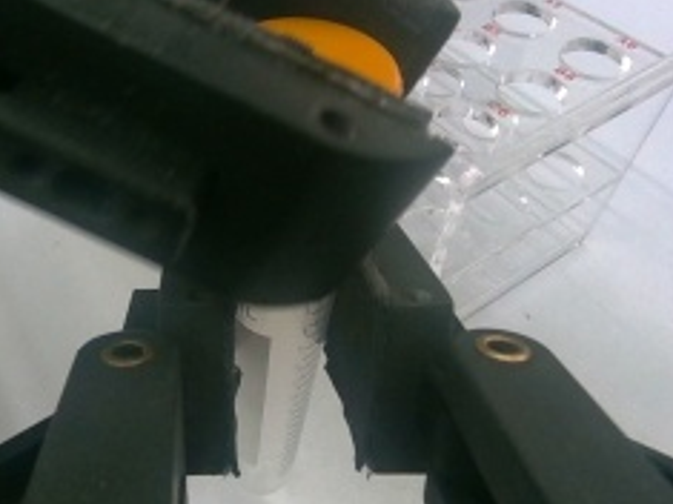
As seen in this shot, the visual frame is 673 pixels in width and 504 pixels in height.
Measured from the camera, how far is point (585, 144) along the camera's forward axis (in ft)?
0.860

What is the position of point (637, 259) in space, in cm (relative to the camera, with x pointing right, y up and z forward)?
(10.0, -0.3, 22.8)

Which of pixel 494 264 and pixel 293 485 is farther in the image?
pixel 494 264

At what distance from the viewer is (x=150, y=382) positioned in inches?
2.63

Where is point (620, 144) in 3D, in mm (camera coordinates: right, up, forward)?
(109, 42, 264)

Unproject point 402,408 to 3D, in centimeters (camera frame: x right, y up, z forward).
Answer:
(0.8, -2.0, 8.2)

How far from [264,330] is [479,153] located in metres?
0.082

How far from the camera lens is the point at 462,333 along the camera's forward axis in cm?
8.1

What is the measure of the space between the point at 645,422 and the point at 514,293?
5.1cm

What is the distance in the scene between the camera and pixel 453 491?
0.250 ft

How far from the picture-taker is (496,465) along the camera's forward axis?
0.064m

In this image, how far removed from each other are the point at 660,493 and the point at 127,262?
0.181m

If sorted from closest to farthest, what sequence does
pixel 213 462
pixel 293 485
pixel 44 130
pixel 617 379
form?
pixel 44 130 < pixel 213 462 < pixel 293 485 < pixel 617 379

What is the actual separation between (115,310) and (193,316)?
0.433 ft

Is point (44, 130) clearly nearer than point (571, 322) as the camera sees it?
Yes

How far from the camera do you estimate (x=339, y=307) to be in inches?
3.59

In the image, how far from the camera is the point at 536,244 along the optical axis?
8.90 inches

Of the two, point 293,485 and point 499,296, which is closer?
point 293,485

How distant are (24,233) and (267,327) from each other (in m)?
0.161

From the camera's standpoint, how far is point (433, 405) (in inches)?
3.21

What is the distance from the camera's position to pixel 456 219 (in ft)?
0.496

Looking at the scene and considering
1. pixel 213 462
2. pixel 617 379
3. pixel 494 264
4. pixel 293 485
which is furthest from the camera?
pixel 494 264
